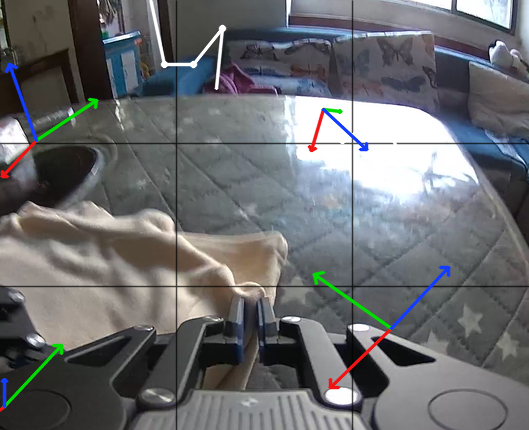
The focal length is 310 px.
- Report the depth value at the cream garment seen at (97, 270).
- around 18.8 cm
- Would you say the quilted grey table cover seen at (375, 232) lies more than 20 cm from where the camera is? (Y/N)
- Y
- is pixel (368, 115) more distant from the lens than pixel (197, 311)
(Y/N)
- Y
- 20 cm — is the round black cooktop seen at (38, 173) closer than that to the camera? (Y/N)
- N
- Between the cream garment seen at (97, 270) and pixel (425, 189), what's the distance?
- around 31.7 cm
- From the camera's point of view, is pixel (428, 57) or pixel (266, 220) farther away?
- pixel (428, 57)
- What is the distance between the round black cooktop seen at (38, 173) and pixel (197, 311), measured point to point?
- around 37.5 cm
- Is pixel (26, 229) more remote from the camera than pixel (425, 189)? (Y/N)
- N
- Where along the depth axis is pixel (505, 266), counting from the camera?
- around 21.2 cm
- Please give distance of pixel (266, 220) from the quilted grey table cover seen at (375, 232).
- around 9.3 cm
